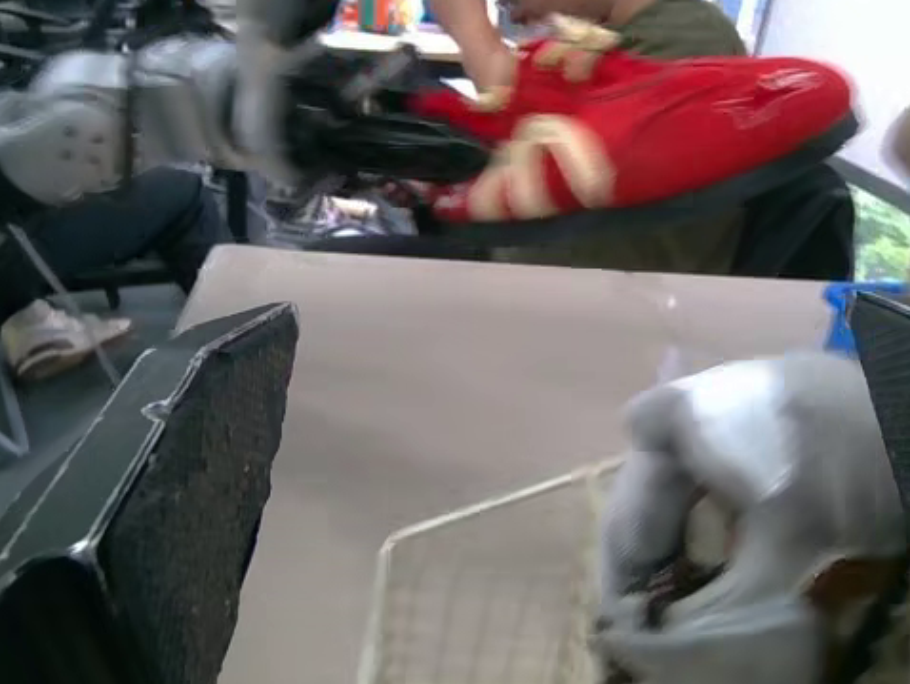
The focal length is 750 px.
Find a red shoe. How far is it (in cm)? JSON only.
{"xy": [652, 141], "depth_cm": 26.6}
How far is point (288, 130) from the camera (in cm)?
34.3
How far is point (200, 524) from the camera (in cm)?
7.1
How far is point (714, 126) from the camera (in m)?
0.257
